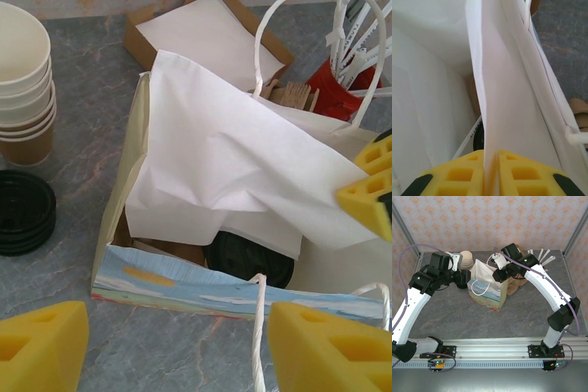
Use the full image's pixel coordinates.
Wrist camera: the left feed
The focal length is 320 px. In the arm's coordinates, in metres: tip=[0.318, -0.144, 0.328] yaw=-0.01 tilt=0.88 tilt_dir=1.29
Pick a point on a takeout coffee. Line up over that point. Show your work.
Takeout coffee: at (246, 257)
Spot straight below the gripper: (99, 326)
Offset right in the image ≈ 0.125 m
Offset up in the image ≈ 0.059 m
Image right, in the arm's axes = (cos(yaw), sin(yaw)) = (cos(-0.01), sin(-0.01)) = (1.000, -0.010)
Image up, in the arm's axes = (-sin(yaw), cos(yaw)) = (0.010, 1.000)
Move = offset right * image right + offset up * image up = 0.125 * (1.000, -0.010) + 0.059 * (0.010, 1.000) = (0.126, 0.058) m
Target = tip + move = (0.318, -0.144) + (0.126, 0.058) = (0.444, -0.086) m
Distance to move = sqrt(0.126^2 + 0.058^2) = 0.139 m
Lined up to begin with (within 0.02 m)? 0.139 >= 0.02, so no
